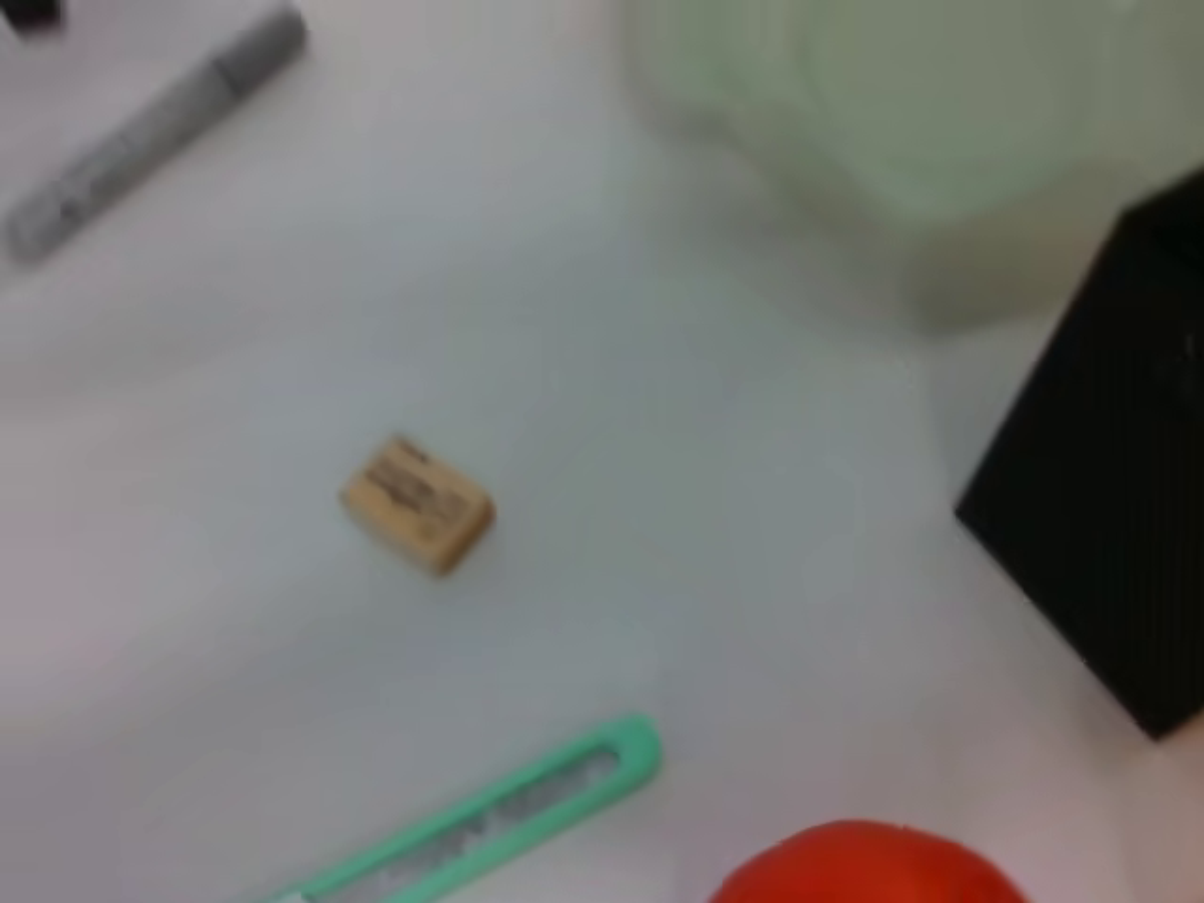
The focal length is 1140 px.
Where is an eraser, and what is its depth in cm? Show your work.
Location: (418, 505)
Edges: (363, 467), (475, 544)
Apparent span = √((475 - 363)² + (544 - 467)²) = 136 px
Actual span ≈ 3.4 cm
Depth = focal length × actual span / apparent span = 1140 × 3.4 / 136 = 28.5 cm
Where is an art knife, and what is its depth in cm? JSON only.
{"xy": [480, 819], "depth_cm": 25.7}
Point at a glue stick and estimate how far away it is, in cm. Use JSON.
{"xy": [153, 132], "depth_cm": 34.3}
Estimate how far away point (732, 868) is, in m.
0.253
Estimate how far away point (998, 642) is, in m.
0.280
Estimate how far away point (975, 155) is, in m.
0.343
